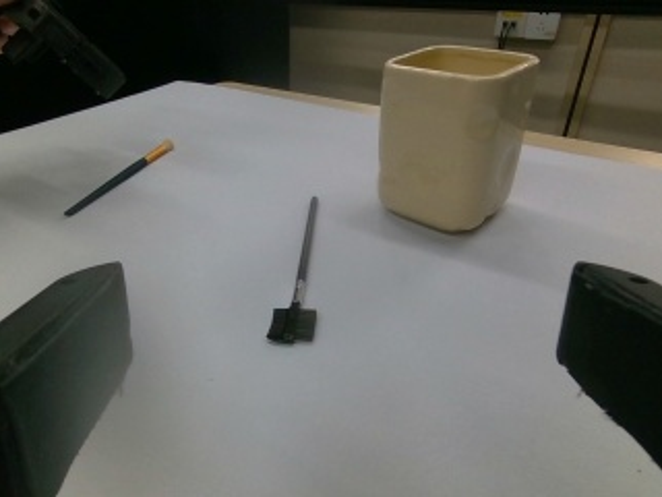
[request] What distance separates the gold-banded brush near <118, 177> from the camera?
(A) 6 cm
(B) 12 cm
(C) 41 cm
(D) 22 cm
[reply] (C) 41 cm
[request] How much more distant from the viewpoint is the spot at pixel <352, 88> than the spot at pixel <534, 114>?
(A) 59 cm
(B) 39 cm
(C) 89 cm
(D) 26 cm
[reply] (D) 26 cm
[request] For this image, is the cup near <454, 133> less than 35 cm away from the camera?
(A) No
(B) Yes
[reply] (B) Yes
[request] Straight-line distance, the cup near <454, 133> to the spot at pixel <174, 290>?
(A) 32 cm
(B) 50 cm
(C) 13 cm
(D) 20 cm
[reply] (D) 20 cm
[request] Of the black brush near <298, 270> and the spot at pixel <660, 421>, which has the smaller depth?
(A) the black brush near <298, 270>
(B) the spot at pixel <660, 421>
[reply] (B) the spot at pixel <660, 421>
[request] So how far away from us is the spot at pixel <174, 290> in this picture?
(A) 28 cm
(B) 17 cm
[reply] (A) 28 cm
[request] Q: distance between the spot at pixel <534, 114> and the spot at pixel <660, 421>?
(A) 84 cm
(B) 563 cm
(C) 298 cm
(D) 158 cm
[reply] (D) 158 cm
